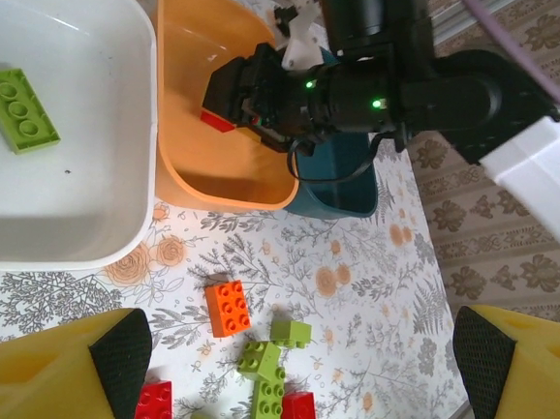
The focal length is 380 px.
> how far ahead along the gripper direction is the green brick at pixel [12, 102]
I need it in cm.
21.5
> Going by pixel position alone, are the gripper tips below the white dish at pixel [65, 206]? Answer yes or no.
Yes.
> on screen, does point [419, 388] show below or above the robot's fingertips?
Below.
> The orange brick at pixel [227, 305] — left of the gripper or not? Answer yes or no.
Yes.
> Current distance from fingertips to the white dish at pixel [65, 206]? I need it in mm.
275
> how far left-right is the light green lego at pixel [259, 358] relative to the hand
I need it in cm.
left: 3.5
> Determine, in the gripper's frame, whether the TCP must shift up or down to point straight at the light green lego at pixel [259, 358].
down
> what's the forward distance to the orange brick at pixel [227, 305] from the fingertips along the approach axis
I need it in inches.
7.9
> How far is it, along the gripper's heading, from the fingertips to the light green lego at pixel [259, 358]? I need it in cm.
17.9
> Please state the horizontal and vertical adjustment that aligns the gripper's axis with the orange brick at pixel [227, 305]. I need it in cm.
left: 6.5, down: 18.2
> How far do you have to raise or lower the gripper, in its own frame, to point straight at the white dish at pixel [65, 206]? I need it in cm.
down: 7.2
